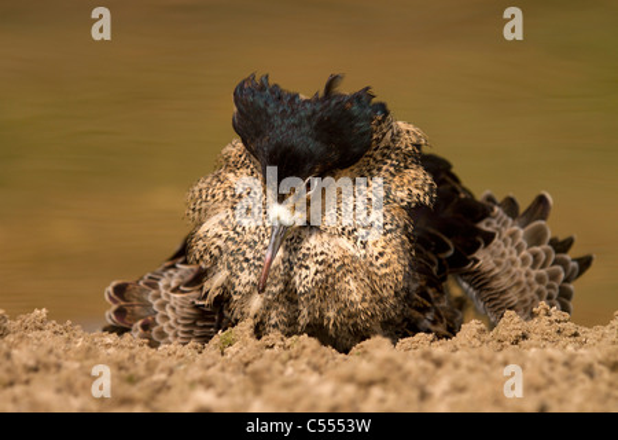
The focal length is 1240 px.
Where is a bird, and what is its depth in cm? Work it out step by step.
Pixel: (327, 244)
Edges: (105, 293), (591, 256)
Size in pixels = √((591 − 105)² + (293 − 256)²) = 487 px
Real size ≈ 27.0 cm
Distance from the camera = focal length × real size / size in pixels = 1240 × 27.0 / 487 = 68.7 cm
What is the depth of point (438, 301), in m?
0.72
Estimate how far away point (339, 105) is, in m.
0.66
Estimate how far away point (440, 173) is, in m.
0.80
